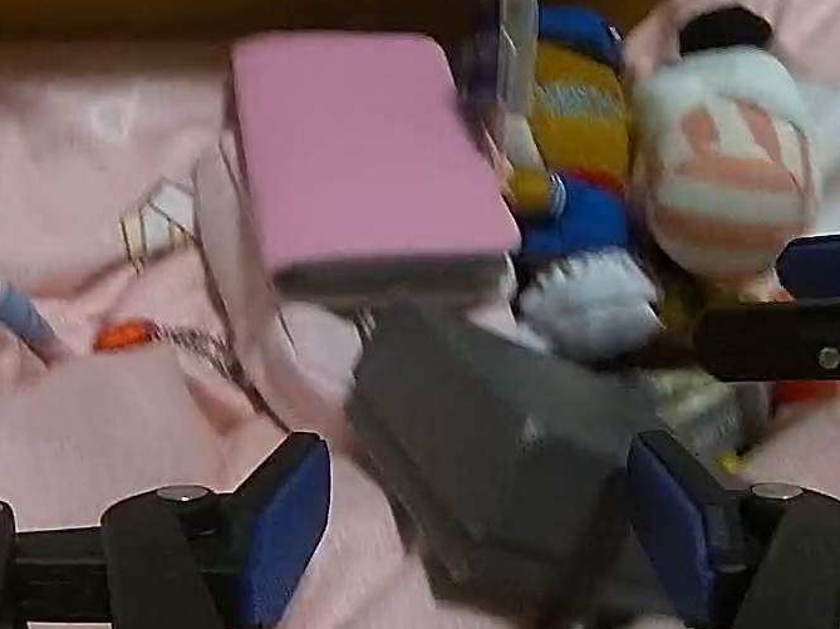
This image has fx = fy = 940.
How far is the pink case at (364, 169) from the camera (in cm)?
27.6
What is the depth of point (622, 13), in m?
0.379
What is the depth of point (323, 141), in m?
0.268
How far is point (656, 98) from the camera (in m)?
0.317
